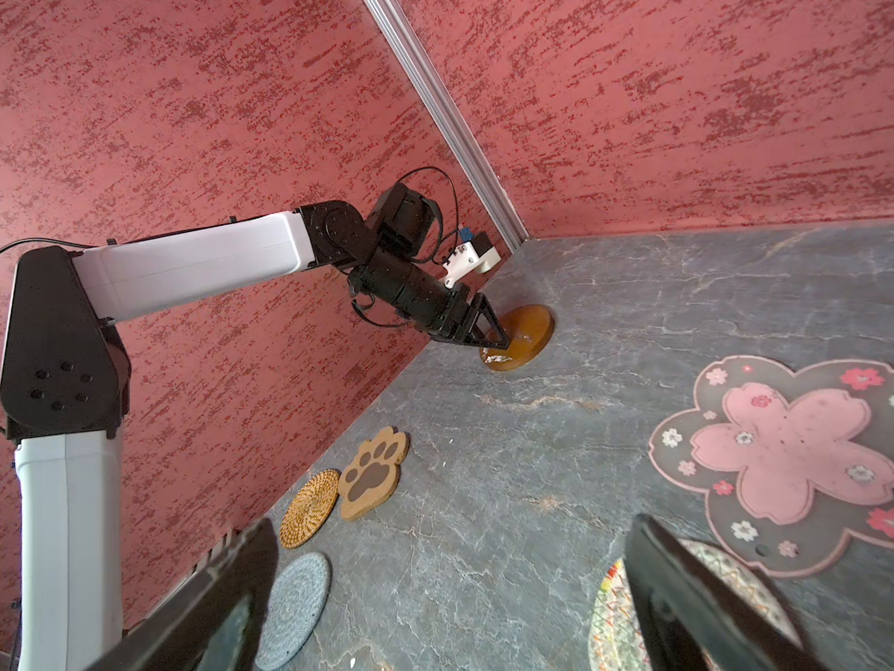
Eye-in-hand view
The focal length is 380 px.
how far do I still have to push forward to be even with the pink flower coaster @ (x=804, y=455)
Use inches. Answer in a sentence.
Counting only the direction the gripper points, the pink flower coaster is ahead of the jaw tips by 4.5 inches.

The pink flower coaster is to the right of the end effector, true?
Yes.

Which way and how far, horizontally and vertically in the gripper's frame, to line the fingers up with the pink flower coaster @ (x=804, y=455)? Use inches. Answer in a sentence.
In the gripper frame, pointing the fingers straight at the pink flower coaster @ (x=804, y=455) calls for a shift of 9.0 inches right and 3.4 inches down.

